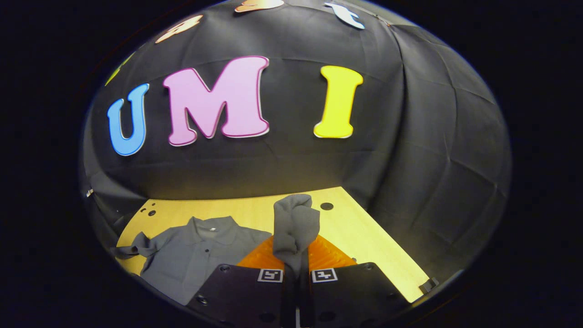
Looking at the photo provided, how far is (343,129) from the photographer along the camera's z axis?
0.510 m

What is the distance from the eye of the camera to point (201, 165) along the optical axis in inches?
18.70

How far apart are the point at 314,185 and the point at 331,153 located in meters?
0.188

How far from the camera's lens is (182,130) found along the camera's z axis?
0.372m

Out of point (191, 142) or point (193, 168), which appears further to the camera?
point (193, 168)

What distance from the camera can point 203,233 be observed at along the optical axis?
0.395m

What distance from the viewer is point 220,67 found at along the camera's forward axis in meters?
0.295

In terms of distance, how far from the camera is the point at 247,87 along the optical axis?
35.5 cm

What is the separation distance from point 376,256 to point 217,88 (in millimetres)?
722

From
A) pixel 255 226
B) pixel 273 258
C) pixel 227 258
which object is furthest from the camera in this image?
pixel 255 226

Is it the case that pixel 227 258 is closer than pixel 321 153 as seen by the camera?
Yes

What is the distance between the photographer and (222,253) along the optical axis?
32.7cm

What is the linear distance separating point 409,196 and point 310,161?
1.637 ft

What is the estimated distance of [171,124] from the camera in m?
0.344

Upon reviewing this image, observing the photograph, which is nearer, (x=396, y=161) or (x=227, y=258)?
(x=227, y=258)

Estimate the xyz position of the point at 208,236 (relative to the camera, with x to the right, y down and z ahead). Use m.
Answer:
(-0.281, 0.263, 0.387)

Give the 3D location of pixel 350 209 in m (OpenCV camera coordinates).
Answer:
(0.232, 0.187, 0.534)

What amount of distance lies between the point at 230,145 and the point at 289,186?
0.318m

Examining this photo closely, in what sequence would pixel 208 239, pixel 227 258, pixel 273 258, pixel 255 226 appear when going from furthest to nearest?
pixel 255 226 → pixel 208 239 → pixel 227 258 → pixel 273 258

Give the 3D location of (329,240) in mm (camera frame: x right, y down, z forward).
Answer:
(117, 253, 393)

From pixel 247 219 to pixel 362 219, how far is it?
430 mm

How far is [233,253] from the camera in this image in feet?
1.077

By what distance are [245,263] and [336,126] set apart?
0.524 meters
